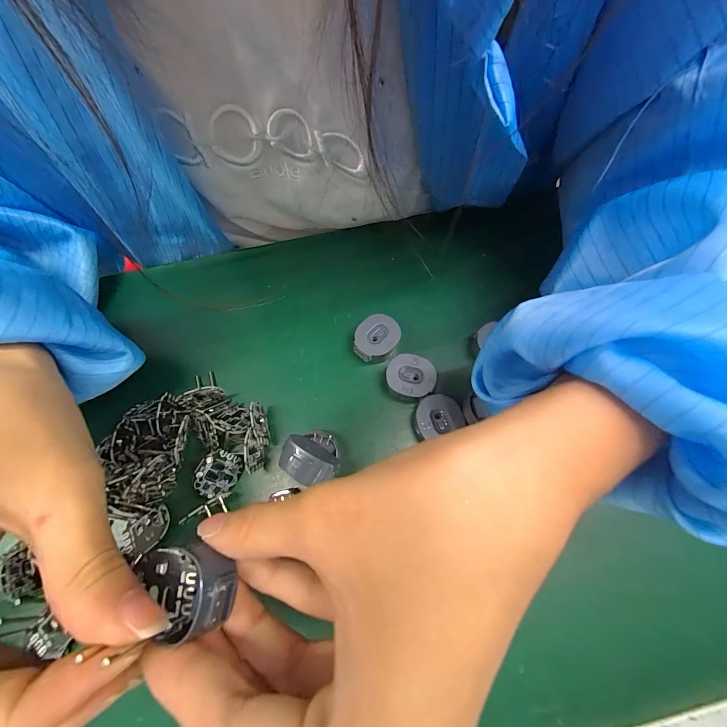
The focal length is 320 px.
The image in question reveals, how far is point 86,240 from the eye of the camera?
0.662ft

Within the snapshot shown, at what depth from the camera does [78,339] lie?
0.449ft

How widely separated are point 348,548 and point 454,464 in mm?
34

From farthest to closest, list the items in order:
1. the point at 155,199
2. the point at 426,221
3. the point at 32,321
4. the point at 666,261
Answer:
1. the point at 426,221
2. the point at 155,199
3. the point at 32,321
4. the point at 666,261

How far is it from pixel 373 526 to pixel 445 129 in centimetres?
17.2

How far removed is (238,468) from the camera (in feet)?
0.571

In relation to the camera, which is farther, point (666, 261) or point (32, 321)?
point (32, 321)

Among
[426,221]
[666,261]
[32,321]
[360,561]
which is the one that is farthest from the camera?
[426,221]

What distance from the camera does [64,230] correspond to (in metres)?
0.193

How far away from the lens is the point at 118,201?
0.183m

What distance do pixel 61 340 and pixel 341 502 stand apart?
13.7 centimetres

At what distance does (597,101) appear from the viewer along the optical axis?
13.4 centimetres

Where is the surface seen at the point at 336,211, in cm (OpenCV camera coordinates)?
(-1.8, -10.1, 21.3)

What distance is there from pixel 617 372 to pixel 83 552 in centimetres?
15.5

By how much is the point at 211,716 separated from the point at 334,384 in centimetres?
13.9

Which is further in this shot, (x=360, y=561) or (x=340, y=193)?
(x=340, y=193)

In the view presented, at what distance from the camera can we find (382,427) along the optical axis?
0.601 ft

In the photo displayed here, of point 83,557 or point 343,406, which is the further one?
point 343,406

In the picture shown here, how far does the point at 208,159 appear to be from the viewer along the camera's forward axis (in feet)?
0.578

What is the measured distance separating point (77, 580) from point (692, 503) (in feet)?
0.580

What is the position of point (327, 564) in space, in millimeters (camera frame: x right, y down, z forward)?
(-9, 51, 81)

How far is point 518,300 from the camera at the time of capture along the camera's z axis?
0.671 feet

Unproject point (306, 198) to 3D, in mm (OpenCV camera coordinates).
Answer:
(-37, -107, 206)
